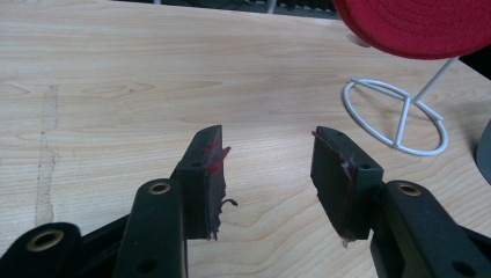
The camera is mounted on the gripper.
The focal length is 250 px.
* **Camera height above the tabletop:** 16.5 centimetres
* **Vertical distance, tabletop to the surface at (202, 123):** 0.0 centimetres
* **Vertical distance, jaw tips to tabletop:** 8.6 centimetres
